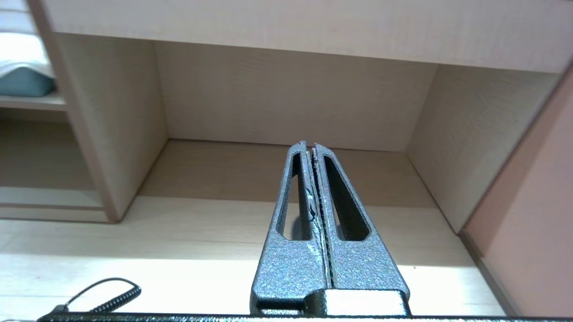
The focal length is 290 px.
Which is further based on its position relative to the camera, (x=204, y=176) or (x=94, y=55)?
(x=204, y=176)

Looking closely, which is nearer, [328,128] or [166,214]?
[166,214]

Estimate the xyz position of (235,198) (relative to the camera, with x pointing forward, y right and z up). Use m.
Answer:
(1.080, -0.197, -0.141)

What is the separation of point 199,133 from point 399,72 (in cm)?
91.8

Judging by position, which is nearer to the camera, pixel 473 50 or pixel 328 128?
pixel 473 50

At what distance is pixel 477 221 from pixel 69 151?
1492mm

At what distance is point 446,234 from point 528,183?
0.331m

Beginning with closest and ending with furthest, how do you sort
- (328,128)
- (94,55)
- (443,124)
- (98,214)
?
(94,55) → (98,214) → (443,124) → (328,128)

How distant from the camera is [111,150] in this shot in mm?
857

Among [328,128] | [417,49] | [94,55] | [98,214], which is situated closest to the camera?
[417,49]

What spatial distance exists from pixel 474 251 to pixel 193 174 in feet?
3.454

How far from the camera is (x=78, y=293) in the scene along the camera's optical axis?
756mm

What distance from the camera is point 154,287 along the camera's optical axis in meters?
0.787

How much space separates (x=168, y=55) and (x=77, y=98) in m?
0.523

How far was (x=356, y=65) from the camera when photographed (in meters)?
1.183

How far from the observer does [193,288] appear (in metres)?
0.794

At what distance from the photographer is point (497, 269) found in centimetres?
85.6

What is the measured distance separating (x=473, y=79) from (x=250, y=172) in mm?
882

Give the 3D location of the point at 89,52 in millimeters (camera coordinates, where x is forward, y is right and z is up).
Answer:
(727, -505, 276)

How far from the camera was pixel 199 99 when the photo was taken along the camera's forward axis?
1.248 metres

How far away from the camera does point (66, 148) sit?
1111 millimetres

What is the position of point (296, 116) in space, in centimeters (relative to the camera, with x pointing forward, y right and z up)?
(130.3, 3.6, 20.1)

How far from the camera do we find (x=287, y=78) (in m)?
1.203
